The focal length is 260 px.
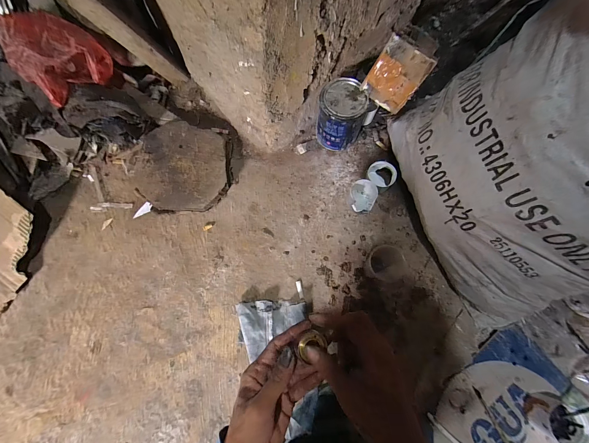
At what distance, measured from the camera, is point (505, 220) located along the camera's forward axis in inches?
13.97

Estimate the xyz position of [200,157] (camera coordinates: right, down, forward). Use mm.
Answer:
(-227, -155, 614)

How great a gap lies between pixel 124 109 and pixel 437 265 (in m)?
0.816

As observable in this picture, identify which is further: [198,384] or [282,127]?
[282,127]

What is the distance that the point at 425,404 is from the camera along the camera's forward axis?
488mm

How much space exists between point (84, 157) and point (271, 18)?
566 millimetres

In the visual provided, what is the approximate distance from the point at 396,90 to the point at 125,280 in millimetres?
694

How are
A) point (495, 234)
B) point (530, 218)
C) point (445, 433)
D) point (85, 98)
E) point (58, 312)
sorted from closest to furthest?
point (530, 218) → point (495, 234) → point (445, 433) → point (58, 312) → point (85, 98)

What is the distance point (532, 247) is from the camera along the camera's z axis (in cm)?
35.4

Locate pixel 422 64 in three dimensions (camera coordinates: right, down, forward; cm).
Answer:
(23.6, -28.9, 47.1)

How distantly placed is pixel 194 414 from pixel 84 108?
70.0 centimetres

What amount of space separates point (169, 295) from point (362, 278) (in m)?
0.419

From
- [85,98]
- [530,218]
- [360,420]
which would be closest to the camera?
[360,420]

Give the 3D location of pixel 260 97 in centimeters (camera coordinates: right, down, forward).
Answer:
(-6.7, -24.5, 50.3)

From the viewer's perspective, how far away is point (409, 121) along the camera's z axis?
51.1cm

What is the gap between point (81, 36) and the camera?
578mm

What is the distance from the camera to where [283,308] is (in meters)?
0.540

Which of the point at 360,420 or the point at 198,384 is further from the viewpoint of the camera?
the point at 198,384

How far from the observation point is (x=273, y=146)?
0.637 m

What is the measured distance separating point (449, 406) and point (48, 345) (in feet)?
2.619

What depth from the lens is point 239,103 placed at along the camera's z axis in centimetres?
59.0

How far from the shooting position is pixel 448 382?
503mm

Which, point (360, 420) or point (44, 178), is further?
point (44, 178)
